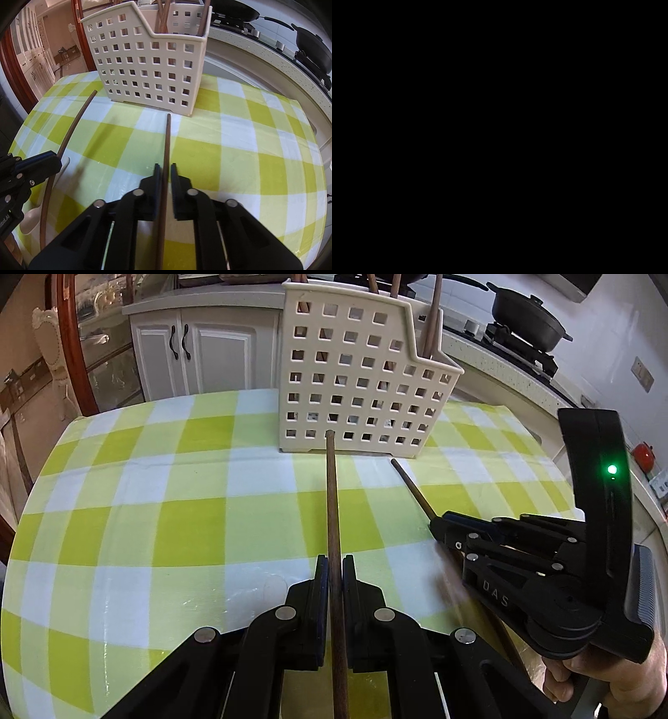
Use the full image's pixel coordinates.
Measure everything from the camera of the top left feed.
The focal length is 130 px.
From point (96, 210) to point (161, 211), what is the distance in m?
0.064

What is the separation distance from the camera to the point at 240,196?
0.108 m

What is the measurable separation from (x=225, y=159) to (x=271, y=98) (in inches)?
8.62

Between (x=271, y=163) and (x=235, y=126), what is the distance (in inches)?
3.04

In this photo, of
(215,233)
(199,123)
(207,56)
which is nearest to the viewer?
(215,233)

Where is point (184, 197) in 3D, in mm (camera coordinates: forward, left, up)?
(77, -12, -40)

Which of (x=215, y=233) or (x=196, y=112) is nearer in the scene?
(x=215, y=233)

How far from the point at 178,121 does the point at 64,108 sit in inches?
9.27

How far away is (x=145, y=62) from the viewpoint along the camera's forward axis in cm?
12.6

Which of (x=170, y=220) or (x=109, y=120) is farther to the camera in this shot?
(x=109, y=120)

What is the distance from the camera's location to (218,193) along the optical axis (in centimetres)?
11.4

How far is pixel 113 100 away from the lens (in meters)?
0.196

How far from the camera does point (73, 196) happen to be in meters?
0.110

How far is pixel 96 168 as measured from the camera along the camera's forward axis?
0.434 feet

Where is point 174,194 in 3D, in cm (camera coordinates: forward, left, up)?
(8.0, -0.6, -3.9)

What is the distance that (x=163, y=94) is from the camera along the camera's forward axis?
0.506 feet

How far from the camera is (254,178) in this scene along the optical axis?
11.8 centimetres
